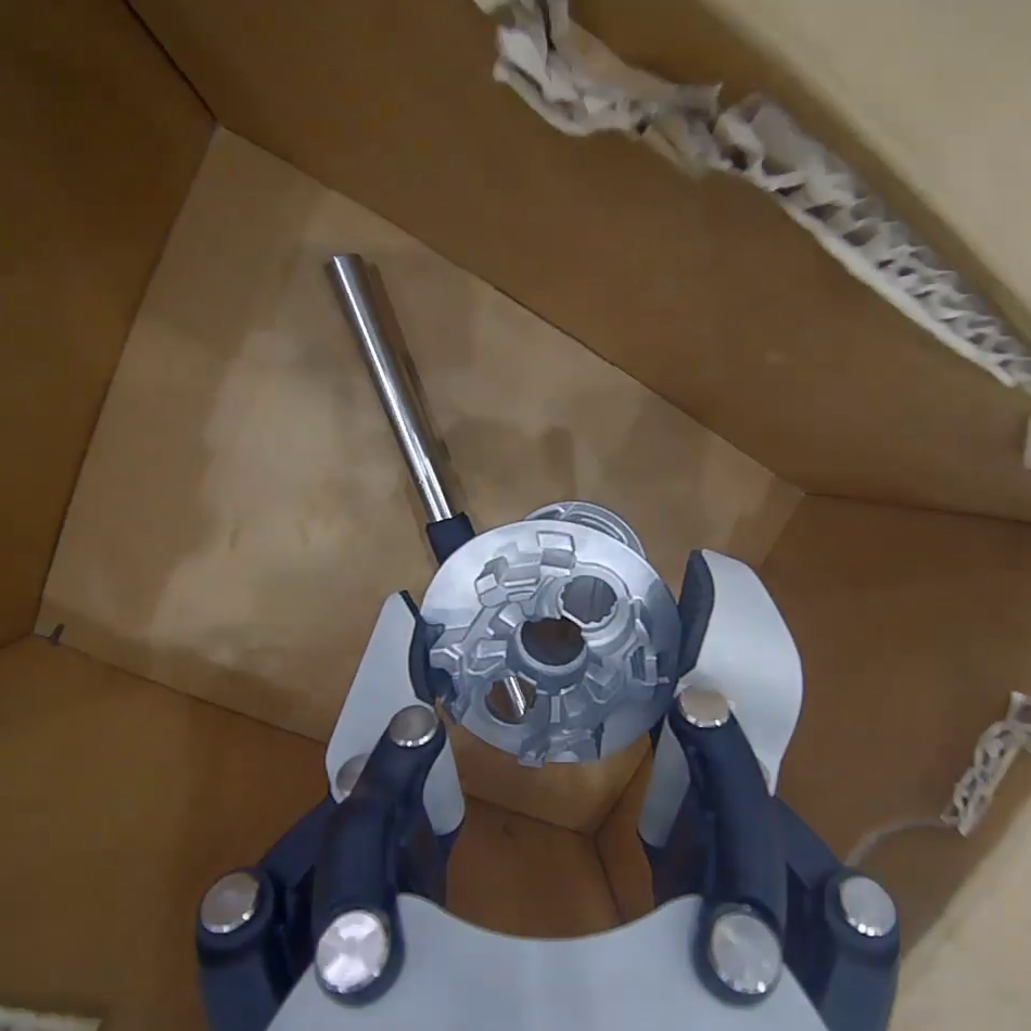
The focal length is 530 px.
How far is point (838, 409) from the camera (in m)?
0.164
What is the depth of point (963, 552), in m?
0.178
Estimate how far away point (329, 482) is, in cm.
22.9
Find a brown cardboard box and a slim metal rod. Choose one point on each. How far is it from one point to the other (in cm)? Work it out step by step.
Brown cardboard box: pixel (137, 600), depth ~ 22.3 cm
Slim metal rod: pixel (349, 274), depth ~ 20.0 cm
Gap in the image plane ~ 16.8 cm
Depth gap = 22.3 - 20.0 = 2.3 cm
Distance = sqrt(gap in the image plane**2 + depth gap**2) = sqrt(16.8**2 + 2.3**2) = 17.0 cm
